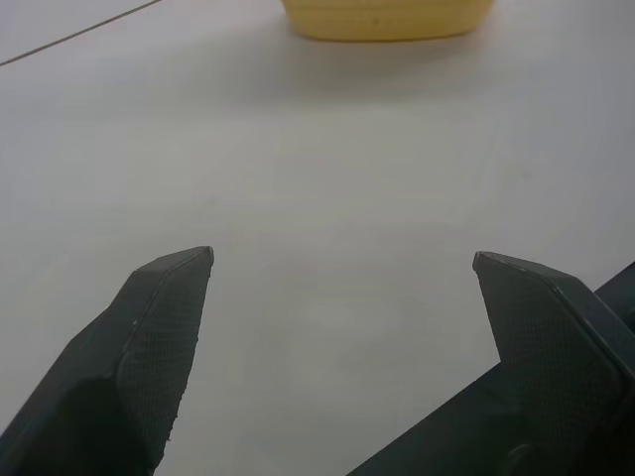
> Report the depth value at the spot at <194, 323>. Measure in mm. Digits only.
87
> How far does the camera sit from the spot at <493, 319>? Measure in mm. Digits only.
93
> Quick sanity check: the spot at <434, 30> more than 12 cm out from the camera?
Yes.
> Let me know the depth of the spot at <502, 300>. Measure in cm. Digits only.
8.7
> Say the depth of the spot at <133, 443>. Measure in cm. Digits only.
6.1
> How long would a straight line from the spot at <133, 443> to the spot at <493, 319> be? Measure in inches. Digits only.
3.1
